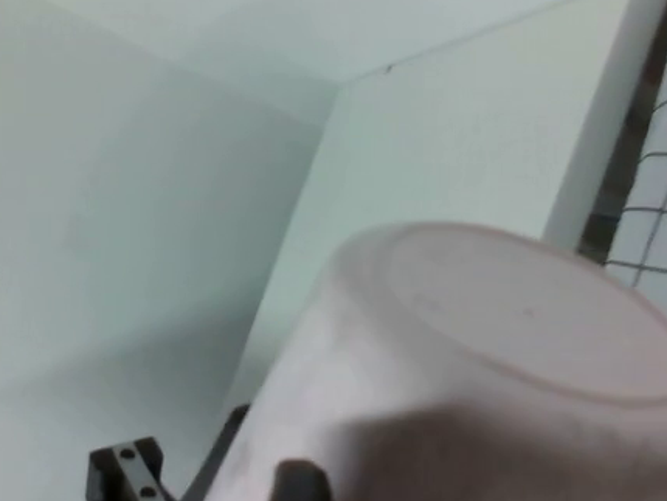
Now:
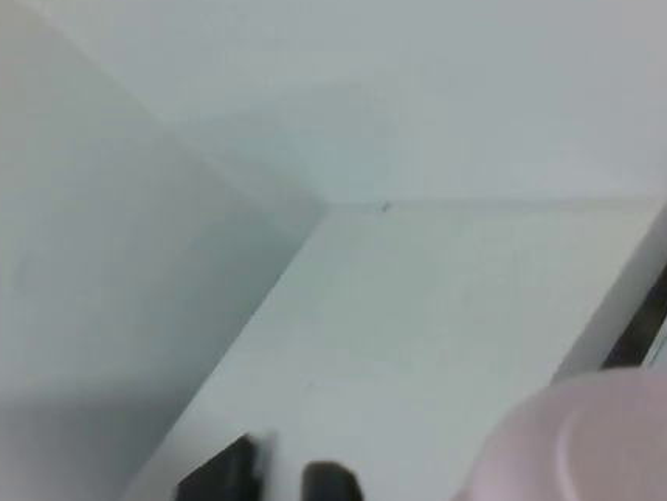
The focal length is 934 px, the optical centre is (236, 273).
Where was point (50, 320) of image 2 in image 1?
[112, 269]
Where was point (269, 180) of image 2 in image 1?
[273, 77]
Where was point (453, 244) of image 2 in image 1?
[457, 82]
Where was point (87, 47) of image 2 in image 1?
[64, 2]
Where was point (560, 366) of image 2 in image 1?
[573, 165]
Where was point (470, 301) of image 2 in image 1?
[483, 131]
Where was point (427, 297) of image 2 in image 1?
[445, 140]
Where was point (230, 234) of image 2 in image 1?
[256, 141]
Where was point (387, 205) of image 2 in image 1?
[390, 65]
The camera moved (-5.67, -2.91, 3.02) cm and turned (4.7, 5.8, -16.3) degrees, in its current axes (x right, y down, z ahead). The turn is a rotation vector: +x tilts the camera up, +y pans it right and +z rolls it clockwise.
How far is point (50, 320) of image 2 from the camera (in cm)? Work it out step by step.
Match in image 1: (112, 269)
Lens distortion: small
Corrected for the turn = (112, 269) rotated by (-4.7, -5.8, 16.3) degrees = (10, 296)
Parallax in x = 10 - 50 = -40 px
Pixels from centre = 10 - 236 = -226 px
Depth = (focal length * move right - pixels from centre * move ahead) / parallax = (934 * (-5.67) - (-226) * 3.02) / (-40) = (-5295.78 - (-682.52)) / (-40) = -4613.26 / (-40) = 115.3 cm
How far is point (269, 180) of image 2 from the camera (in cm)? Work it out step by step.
Match in image 1: (273, 77)
Lens distortion: small
Corrected for the turn = (273, 77) rotated by (-4.7, -5.8, 16.3) degrees = (222, 160)
Parallax in x = 222 - 269 = -47 px
Pixels from centre = 222 - 236 = -14 px
Depth = (focal length * move right - pixels from centre * move ahead) / parallax = (934 * (-5.67) - (-14) * 3.02) / (-47) = (-5295.78 - (-42.28)) / (-47) = -5253.5 / (-47) = 111.8 cm
